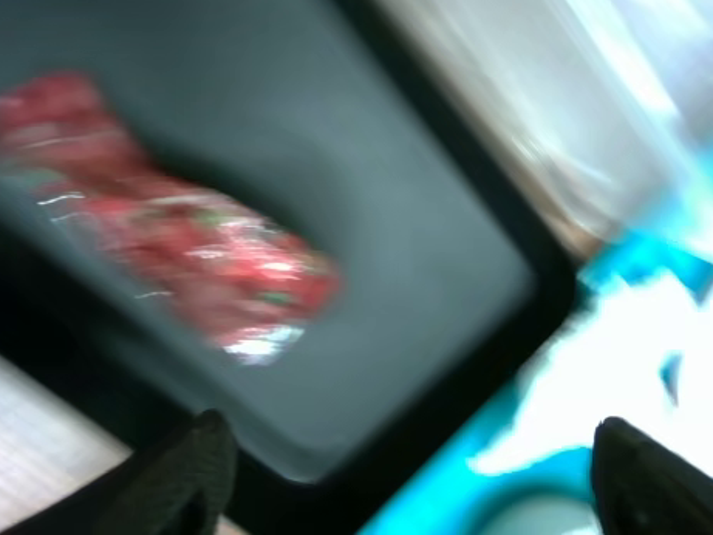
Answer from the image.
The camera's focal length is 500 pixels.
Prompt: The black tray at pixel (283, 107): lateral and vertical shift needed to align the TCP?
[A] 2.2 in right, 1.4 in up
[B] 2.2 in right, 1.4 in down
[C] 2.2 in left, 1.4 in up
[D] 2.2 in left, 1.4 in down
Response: C

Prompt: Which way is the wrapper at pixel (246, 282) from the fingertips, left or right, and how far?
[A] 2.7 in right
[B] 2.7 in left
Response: B

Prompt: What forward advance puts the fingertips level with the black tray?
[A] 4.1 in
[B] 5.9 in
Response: B

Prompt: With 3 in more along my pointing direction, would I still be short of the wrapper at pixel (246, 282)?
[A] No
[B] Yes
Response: B

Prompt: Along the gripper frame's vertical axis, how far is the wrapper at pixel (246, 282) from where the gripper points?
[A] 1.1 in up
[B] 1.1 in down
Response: B

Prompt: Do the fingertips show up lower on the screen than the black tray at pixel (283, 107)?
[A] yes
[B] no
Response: A

